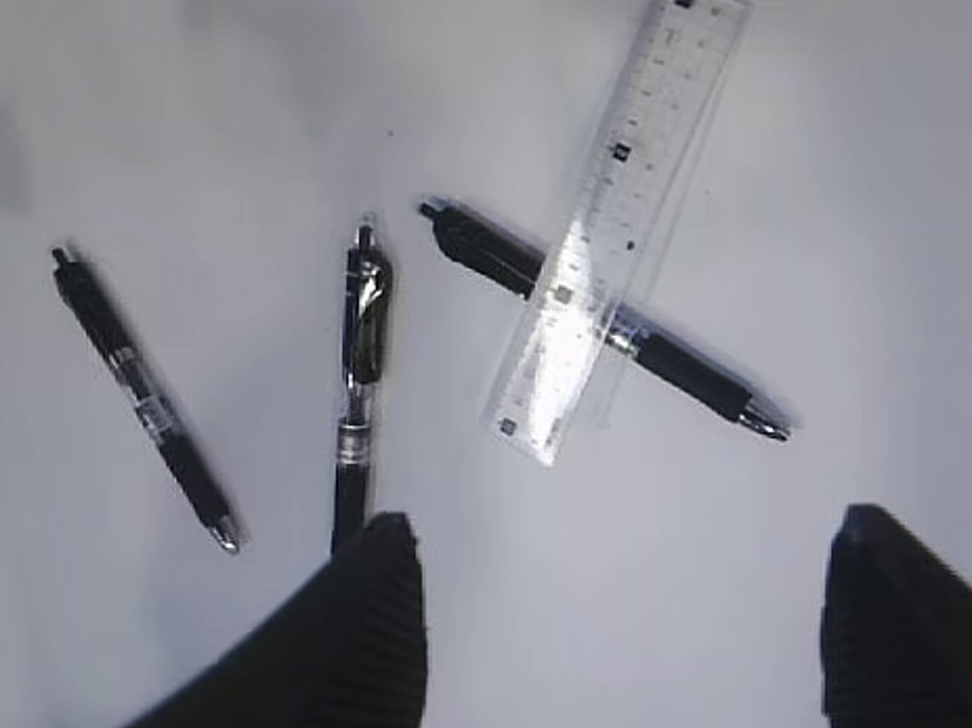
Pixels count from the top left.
fingers -> the ruler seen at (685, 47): lateral, vertical, depth? No need to be exact.
Right by 3 cm, then up by 2 cm, then forward by 22 cm
What's the fingertip-to-target distance if the target is the pen seen at (78, 284)? No need to be exact.
38 cm
